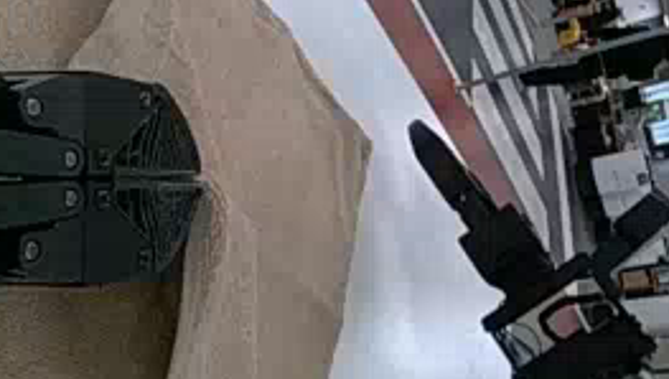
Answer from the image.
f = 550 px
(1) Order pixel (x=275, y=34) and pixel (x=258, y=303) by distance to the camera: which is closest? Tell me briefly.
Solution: Going with pixel (x=258, y=303).
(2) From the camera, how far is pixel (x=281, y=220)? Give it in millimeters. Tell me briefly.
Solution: Looks like 418 mm.
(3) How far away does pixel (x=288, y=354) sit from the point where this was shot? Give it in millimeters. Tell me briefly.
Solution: Around 398 mm.
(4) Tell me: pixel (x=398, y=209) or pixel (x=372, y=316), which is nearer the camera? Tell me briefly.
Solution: Looks like pixel (x=372, y=316).
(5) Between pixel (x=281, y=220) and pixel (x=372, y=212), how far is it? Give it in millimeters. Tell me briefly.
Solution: Close to 162 mm.
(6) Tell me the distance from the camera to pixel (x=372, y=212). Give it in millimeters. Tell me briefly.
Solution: Somewhere near 560 mm.
